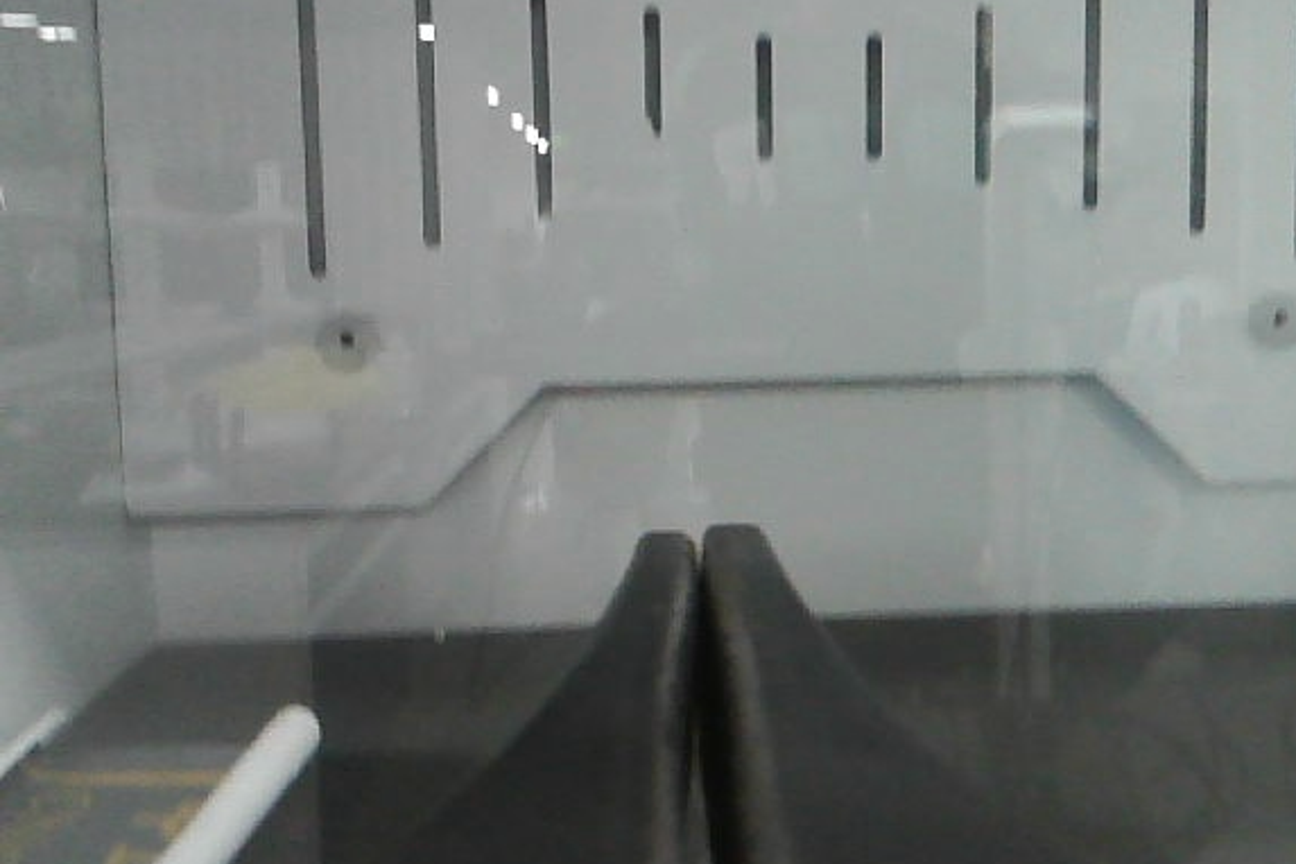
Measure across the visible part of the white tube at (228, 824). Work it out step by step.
Real size ~ 3.2 cm
Edge pixels: (204, 805), (246, 839)
Apparent size = sqrt((246 - 204)**2 + (839 - 805)**2) = 54 px
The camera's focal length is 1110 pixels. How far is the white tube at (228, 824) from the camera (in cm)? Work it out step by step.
Distance = focal length * real size / apparent size = 1110 * 3.2 / 54 = 65.8 cm
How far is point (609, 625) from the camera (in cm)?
9.3
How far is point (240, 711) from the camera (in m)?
0.888
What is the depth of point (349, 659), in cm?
98.1
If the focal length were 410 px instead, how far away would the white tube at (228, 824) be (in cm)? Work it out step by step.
Distance = focal length * real size / apparent size = 410 * 3.2 / 54 = 24.3 cm
